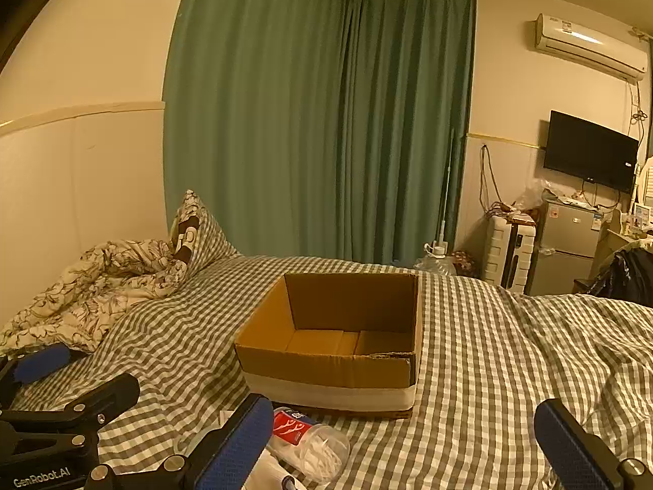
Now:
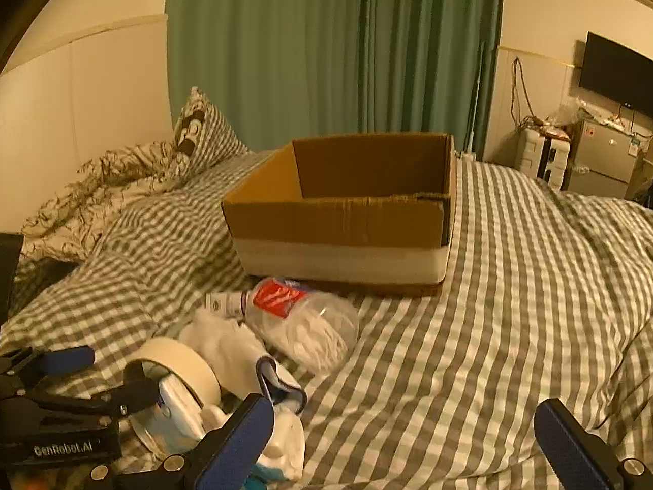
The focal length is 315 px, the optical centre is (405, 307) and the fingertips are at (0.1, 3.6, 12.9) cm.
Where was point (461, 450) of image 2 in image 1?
out of view
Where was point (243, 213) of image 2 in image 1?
[252, 354]
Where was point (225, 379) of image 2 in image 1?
[251, 488]
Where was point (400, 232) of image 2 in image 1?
[378, 378]
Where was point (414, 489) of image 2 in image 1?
out of view
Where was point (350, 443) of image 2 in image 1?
out of view
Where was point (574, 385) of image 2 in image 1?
[517, 480]
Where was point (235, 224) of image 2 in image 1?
[245, 361]
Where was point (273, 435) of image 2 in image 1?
out of view
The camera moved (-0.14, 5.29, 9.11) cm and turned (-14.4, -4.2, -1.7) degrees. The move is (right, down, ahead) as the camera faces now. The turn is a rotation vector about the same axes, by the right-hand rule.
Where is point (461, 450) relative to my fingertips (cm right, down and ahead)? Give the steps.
Same point in image 1: out of view, so can't triangulate
Depth ≈ 19.1 cm
Right of the camera ≈ 3.7 cm
Down from the camera ≈ 9.5 cm
From the fingertips = (right, down, depth) - fingertips = (3.7, 9.5, 19.1) - (0.1, 3.6, 12.9) = (3.6, 5.9, 6.2) cm
Would closing now pinch that exact spot? no
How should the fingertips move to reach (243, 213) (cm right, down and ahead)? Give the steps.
Same point in image 1: (252, 354)
Lens distortion: too large to triangulate
Depth ≈ 25.1 cm
Right of the camera ≈ -14.8 cm
Down from the camera ≈ -8.6 cm
From the fingertips = (right, down, depth) - fingertips = (-14.8, -8.6, 25.1) - (0.1, 3.6, 12.9) = (-14.9, -12.2, 12.2) cm
Would closing now pinch that exact spot? no
